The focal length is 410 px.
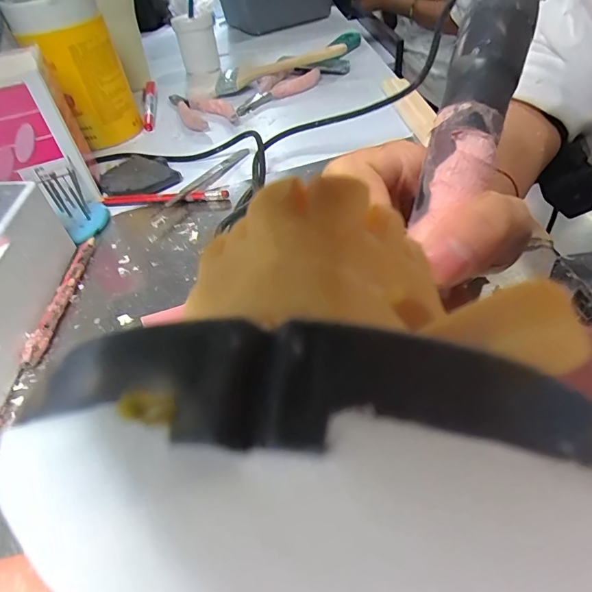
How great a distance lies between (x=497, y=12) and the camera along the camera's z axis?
0.513 feet

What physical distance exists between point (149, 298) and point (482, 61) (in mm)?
220

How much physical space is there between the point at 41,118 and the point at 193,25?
1.079 ft

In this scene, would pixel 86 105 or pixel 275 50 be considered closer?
pixel 86 105

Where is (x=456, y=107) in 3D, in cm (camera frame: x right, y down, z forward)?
(6.0, -7.1, 15.4)

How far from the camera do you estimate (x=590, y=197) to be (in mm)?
286

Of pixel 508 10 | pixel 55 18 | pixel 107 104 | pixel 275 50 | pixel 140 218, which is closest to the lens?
pixel 508 10

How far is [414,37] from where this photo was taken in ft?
3.588

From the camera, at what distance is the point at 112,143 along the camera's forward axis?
444mm

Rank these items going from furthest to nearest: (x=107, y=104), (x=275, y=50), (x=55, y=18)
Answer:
(x=275, y=50) → (x=107, y=104) → (x=55, y=18)

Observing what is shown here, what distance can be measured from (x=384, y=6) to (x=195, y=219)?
1171 mm

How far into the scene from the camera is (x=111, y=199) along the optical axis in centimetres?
35.1

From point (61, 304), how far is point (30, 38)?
0.240 m

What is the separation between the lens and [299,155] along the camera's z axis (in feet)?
1.278

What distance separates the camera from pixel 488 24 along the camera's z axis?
15.8 centimetres

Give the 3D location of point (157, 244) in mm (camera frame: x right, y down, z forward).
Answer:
(-103, -38, 306)

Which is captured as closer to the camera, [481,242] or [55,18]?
[481,242]

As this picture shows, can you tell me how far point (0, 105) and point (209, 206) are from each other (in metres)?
0.158

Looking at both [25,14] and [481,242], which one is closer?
[481,242]

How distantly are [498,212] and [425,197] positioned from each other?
29 millimetres

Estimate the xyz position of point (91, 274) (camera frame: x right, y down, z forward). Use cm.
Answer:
(-14.5, -1.5, 29.1)

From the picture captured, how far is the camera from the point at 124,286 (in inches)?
10.99

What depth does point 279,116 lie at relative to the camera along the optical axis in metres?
0.459
